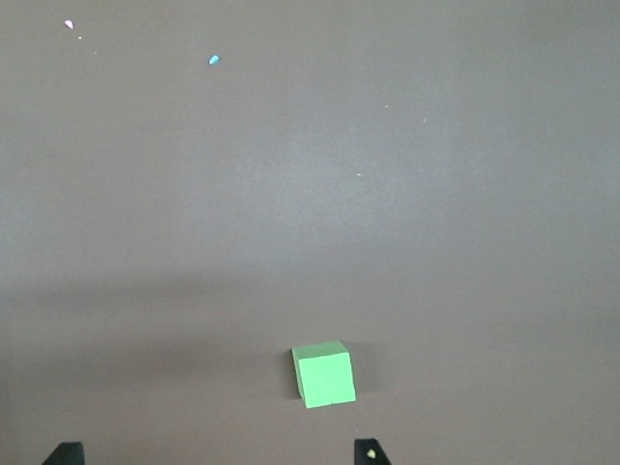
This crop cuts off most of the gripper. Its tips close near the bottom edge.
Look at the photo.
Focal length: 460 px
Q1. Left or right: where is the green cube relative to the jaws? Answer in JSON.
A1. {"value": "right"}

